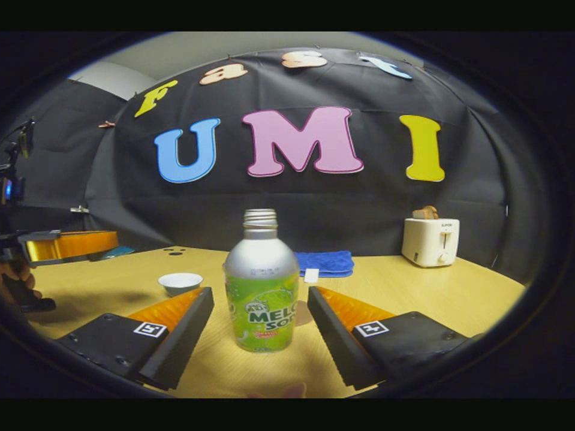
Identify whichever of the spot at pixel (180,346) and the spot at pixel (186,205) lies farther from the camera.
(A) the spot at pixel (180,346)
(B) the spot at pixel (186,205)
B
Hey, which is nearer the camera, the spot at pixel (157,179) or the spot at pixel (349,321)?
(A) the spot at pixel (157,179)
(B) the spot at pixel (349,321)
B
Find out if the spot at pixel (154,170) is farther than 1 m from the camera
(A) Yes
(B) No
B
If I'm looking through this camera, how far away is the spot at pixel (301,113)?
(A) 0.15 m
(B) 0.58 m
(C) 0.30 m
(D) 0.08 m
B
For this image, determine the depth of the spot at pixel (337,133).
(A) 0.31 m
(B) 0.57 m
B
